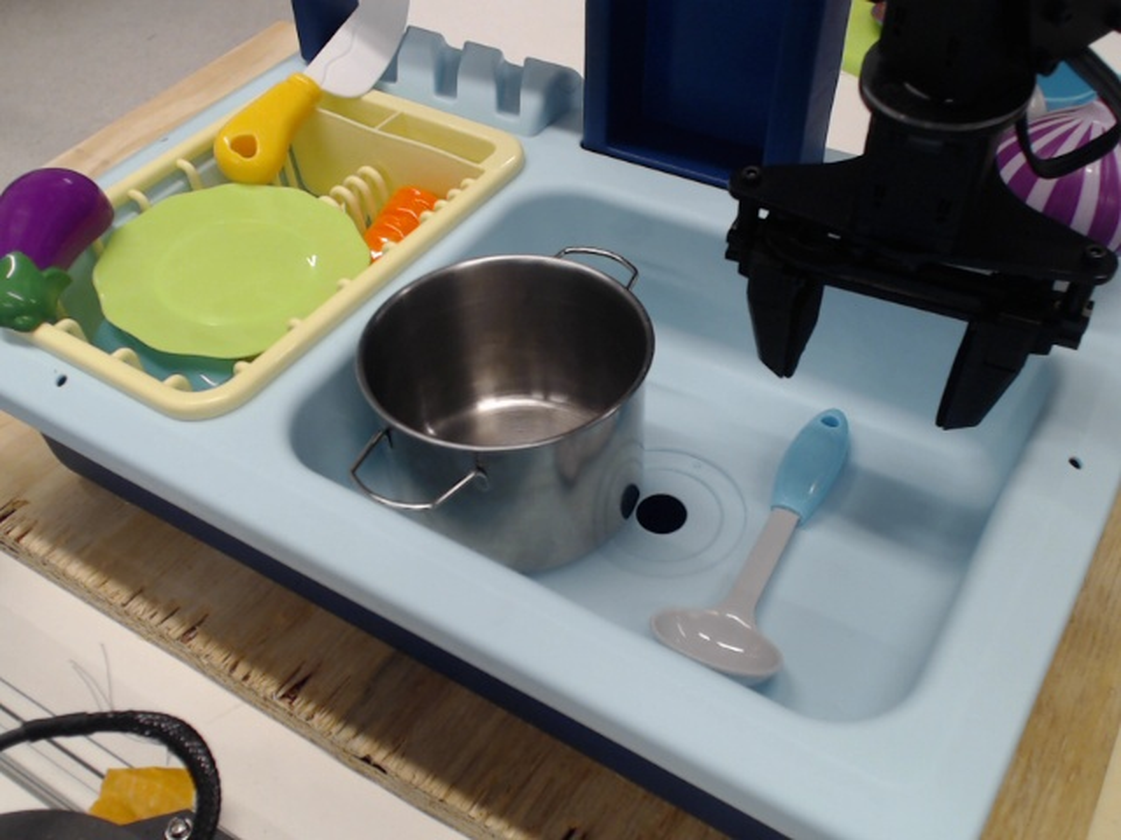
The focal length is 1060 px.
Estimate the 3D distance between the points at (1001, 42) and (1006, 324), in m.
0.079
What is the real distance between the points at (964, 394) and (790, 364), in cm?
5.4
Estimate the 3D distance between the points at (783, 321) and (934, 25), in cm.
10.3
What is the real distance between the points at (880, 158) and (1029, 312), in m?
0.060
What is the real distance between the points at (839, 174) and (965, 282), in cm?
4.6
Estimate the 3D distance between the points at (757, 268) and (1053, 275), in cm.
7.7
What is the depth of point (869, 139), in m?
0.260
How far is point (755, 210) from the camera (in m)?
0.306
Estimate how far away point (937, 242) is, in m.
0.273
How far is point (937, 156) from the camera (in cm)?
25.5
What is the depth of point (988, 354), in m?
0.290
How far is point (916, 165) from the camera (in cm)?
25.9
